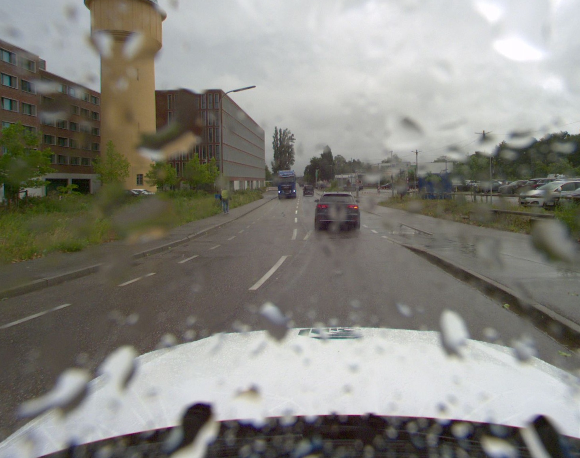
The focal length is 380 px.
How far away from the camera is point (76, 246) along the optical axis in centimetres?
1034

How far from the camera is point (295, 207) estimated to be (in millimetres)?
29189

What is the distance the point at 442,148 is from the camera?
92.9ft

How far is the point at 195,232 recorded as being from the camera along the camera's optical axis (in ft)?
46.8

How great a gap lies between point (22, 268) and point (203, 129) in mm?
74116

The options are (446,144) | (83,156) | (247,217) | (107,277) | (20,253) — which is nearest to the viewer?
(107,277)

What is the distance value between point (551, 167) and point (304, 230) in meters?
36.5

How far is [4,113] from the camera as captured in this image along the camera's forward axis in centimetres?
5032

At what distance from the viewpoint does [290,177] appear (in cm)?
5457

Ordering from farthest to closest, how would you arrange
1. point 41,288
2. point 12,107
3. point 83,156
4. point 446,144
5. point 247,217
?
point 83,156 > point 12,107 > point 446,144 > point 247,217 > point 41,288

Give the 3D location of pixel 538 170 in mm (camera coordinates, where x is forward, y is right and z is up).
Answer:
(38358, 26752, 6145)

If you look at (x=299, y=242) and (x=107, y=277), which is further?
(x=299, y=242)

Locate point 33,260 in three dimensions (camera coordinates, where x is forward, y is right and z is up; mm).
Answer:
(9225, -5630, -634)

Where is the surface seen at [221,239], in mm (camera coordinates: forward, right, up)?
(12483, -2091, -261)

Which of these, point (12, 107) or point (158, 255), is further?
point (12, 107)

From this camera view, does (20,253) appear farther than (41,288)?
Yes

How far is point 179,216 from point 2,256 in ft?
34.7

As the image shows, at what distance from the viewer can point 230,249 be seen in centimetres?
1002

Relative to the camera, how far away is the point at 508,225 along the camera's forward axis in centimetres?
1209

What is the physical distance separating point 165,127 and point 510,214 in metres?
74.8

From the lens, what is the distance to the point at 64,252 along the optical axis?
401 inches

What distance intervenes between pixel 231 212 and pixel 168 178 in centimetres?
1789

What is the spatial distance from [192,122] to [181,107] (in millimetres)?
3653
